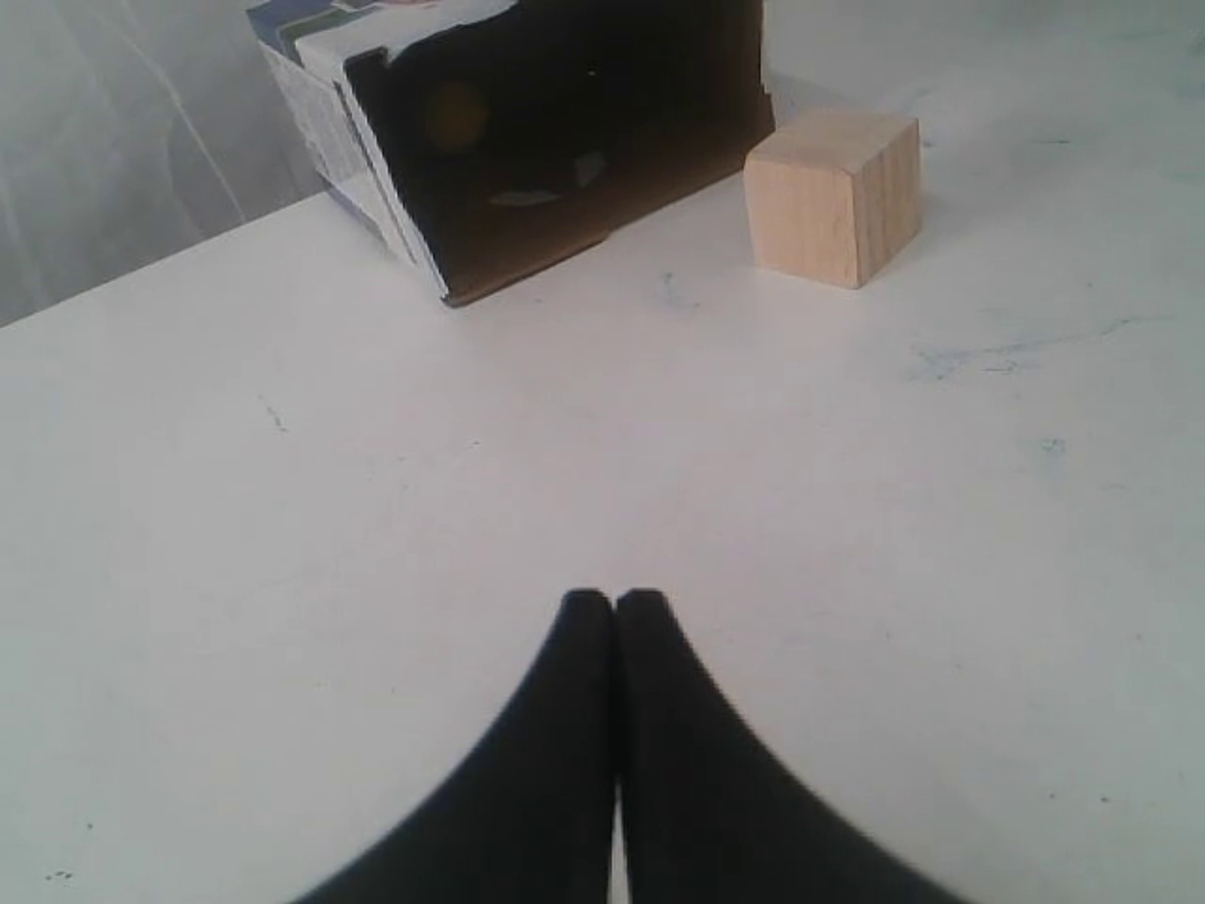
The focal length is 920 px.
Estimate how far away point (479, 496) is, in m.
0.373
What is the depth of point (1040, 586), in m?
0.282
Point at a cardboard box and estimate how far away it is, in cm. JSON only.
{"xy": [496, 132], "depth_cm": 49.9}
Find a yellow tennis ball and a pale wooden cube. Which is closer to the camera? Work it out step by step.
Yellow tennis ball: at (458, 108), depth ≈ 46.2 cm
Pale wooden cube: at (835, 177), depth ≈ 41.0 cm
Depths: 41.0 < 46.2
Answer: pale wooden cube
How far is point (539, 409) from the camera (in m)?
0.413
